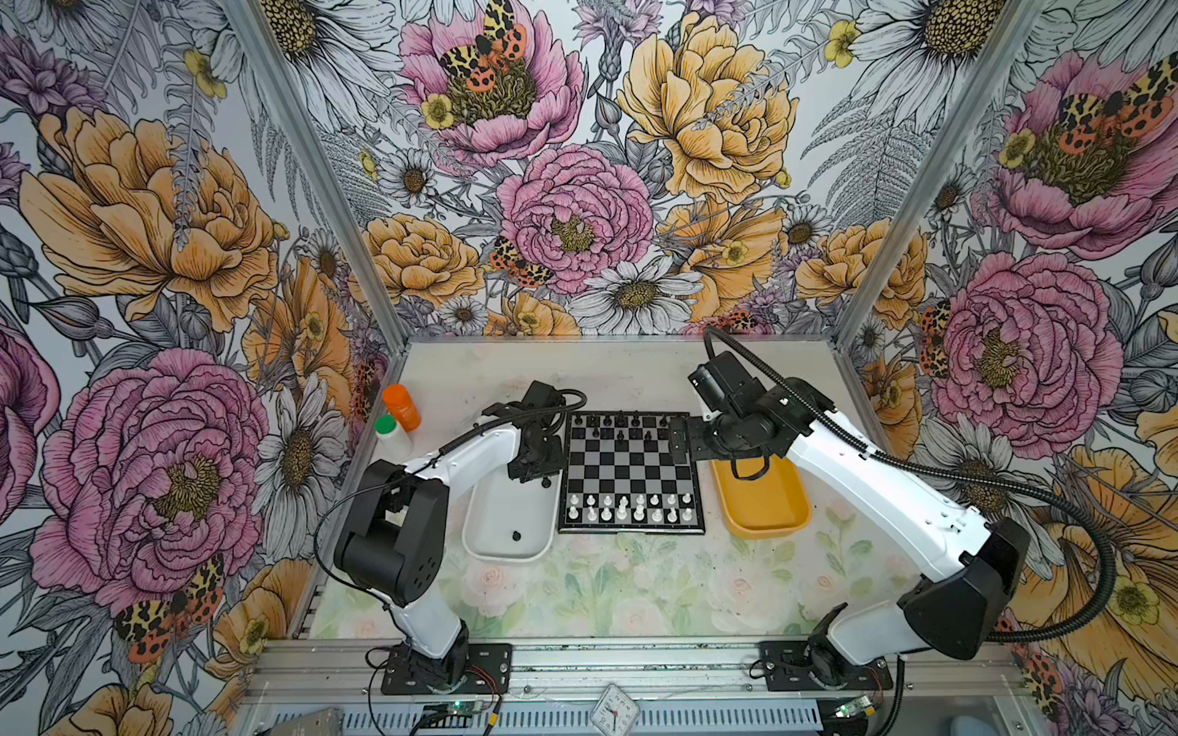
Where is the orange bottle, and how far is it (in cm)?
(400, 403), 100.2 cm
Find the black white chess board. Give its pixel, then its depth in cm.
(620, 471), 97.2 cm
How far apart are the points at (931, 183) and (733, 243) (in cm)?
39.5
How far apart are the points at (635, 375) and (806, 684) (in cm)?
70.1
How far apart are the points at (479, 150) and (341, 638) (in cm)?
91.9
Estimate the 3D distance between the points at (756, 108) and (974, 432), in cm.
71.7
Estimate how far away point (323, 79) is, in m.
0.822
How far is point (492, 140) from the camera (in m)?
0.902
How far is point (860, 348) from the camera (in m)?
1.218
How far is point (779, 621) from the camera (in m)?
0.810
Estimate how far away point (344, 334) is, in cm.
103.2
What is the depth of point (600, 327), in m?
1.274
